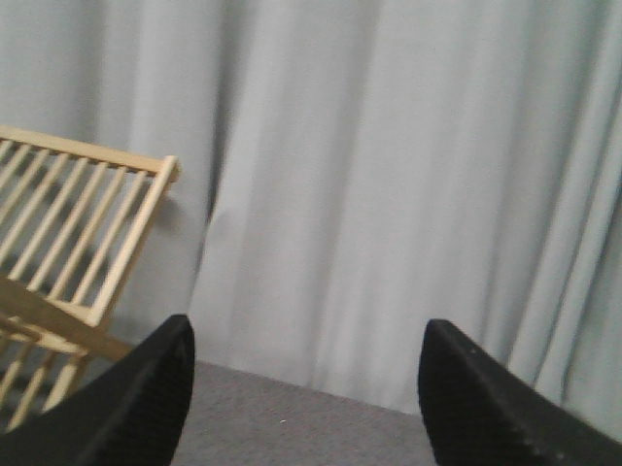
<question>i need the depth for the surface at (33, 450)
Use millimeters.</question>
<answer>60 millimeters</answer>
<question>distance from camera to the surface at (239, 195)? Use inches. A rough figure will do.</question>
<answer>22 inches</answer>
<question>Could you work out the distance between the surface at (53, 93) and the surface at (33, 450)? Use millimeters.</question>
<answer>621 millimeters</answer>
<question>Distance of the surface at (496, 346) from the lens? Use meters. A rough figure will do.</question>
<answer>0.60 meters</answer>
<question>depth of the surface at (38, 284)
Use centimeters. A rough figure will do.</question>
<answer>46 centimeters</answer>
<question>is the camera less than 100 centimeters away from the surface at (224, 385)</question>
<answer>yes</answer>
